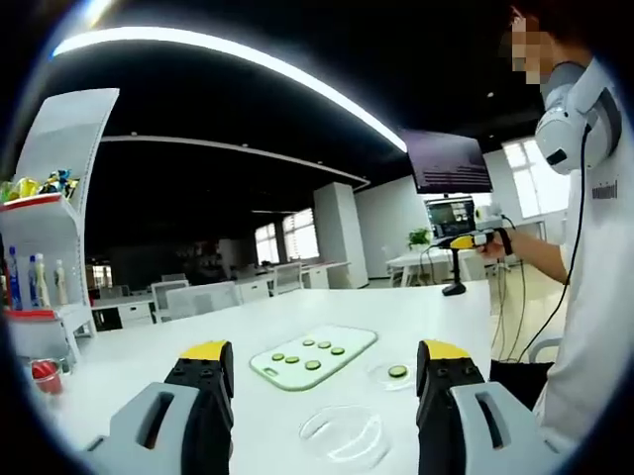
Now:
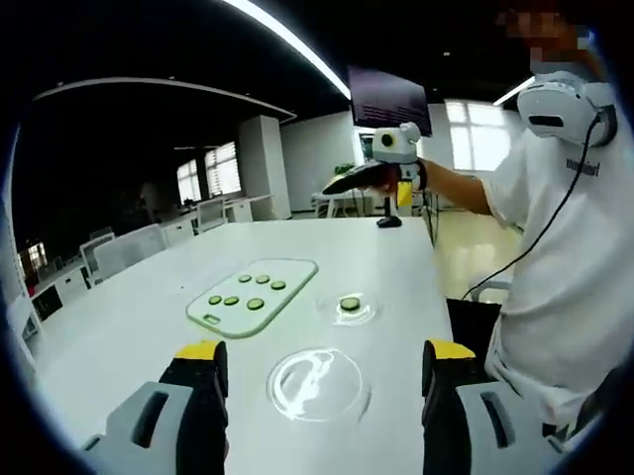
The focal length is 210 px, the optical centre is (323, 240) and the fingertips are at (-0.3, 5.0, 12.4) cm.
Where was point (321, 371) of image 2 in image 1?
[352, 423]
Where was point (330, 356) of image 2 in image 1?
[365, 413]
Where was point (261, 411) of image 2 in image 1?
[290, 446]
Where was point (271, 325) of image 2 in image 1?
[323, 383]
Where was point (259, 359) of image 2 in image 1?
[303, 408]
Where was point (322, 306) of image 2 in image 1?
[372, 371]
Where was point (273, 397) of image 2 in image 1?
[305, 438]
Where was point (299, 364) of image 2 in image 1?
[335, 416]
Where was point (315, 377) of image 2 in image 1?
[346, 428]
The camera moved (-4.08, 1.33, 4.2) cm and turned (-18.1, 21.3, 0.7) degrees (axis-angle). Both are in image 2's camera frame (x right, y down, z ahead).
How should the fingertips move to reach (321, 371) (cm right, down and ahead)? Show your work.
In image 1: (352, 423)
Lens distortion: too large to triangulate
Estimated depth: about 21.2 cm
Right of the camera: about -0.2 cm
Down from the camera: about 15.4 cm
Offset = (right, down, depth) - fingertips = (-0.2, 15.4, 21.2) - (-0.3, 5.0, 12.4) = (0.1, 10.4, 8.8) cm
Would closing now pinch that exact spot? no
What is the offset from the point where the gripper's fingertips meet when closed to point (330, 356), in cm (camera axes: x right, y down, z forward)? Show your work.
In image 1: (365, 413)
Lens distortion: too large to triangulate
Estimated depth: about 23.4 cm
Right of the camera: about 0.9 cm
Down from the camera: about 14.5 cm
Offset = (right, down, depth) - fingertips = (0.9, 14.5, 23.4) - (-0.3, 5.0, 12.4) = (1.2, 9.5, 11.0) cm
Would closing now pinch that exact spot? no
